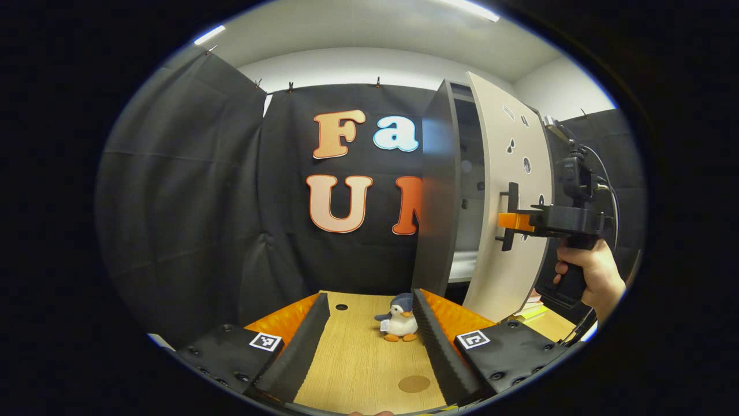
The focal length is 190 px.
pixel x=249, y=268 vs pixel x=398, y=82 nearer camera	pixel x=249, y=268
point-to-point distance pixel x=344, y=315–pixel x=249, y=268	53cm
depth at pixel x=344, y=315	70cm
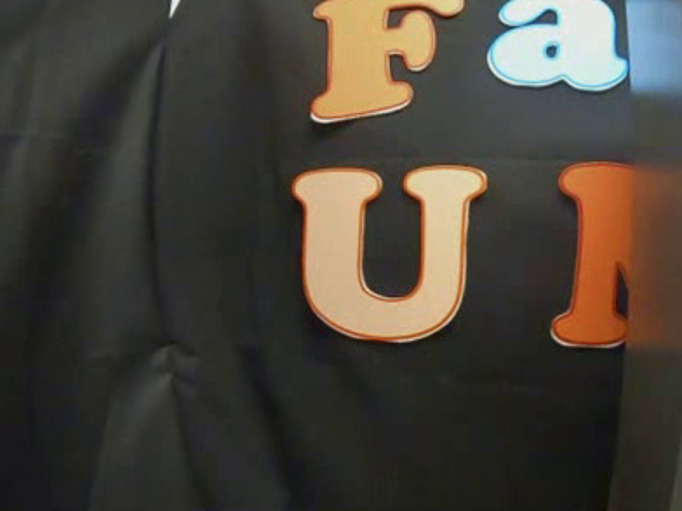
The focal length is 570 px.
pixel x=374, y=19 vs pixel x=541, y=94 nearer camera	pixel x=541, y=94
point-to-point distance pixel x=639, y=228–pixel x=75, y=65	98cm
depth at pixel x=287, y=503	97cm
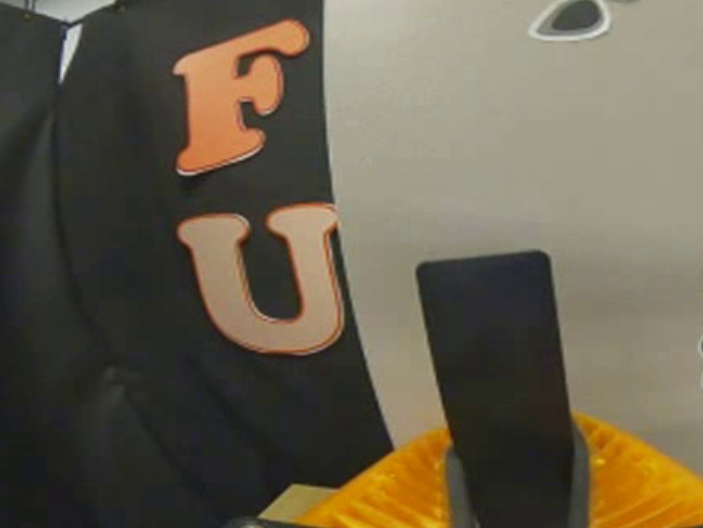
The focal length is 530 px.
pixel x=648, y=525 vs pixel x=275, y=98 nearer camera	pixel x=648, y=525
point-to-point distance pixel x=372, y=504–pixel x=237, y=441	53cm
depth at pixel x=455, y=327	12cm
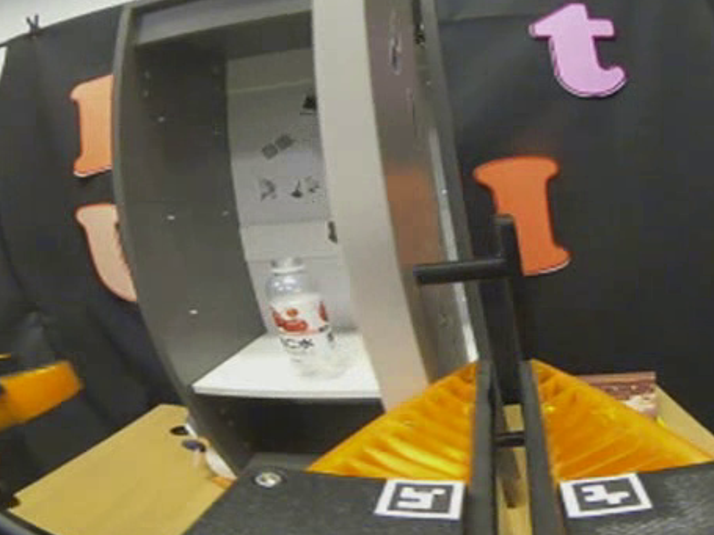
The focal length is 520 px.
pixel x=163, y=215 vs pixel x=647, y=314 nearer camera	pixel x=163, y=215
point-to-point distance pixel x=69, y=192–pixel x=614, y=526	142cm
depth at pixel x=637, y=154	102cm
